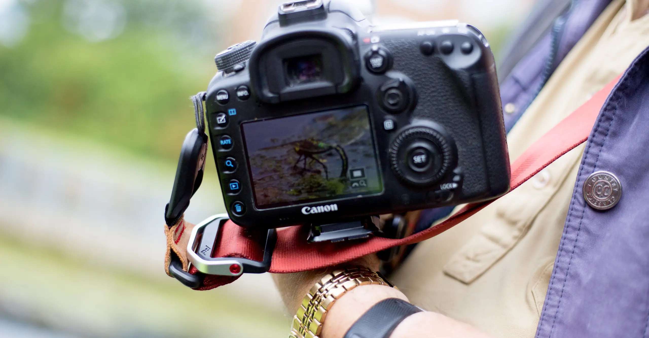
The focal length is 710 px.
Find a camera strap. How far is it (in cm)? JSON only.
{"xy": [350, 251], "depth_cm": 37.1}
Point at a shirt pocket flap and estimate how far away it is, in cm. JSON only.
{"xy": [510, 220], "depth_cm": 39.7}
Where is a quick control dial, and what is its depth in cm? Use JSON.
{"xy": [422, 155], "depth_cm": 35.5}
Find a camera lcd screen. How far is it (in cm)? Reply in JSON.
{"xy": [311, 157], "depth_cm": 35.5}
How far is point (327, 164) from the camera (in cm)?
35.7
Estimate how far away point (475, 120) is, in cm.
34.8
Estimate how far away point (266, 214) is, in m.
0.37
